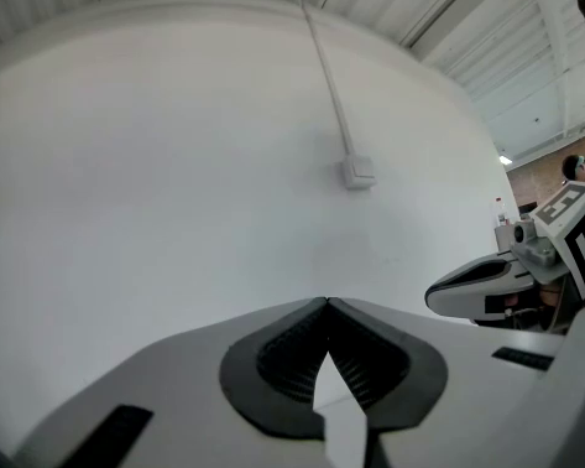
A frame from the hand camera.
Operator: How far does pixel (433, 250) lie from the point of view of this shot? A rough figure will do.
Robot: Pixel (433, 250) sits about 53 cm away.
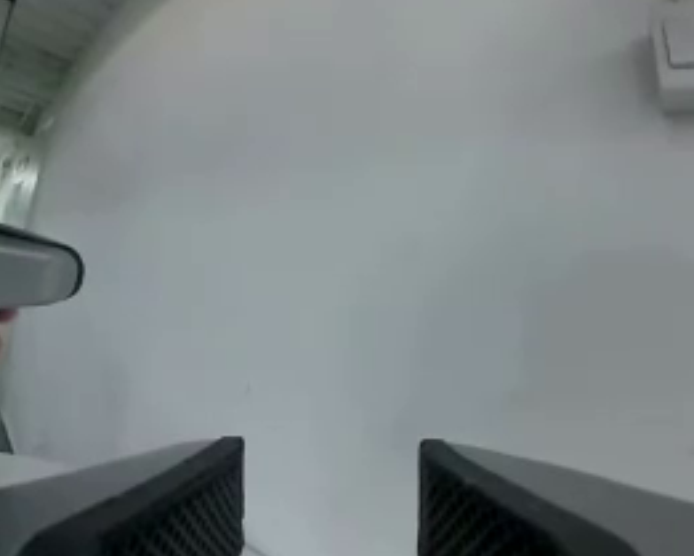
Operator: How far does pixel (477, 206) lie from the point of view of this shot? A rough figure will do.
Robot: Pixel (477, 206) sits about 38 cm away.
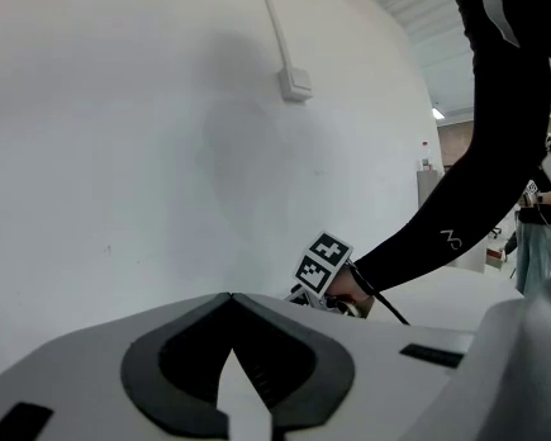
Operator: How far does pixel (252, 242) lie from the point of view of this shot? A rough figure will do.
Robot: Pixel (252, 242) sits about 47 cm away.
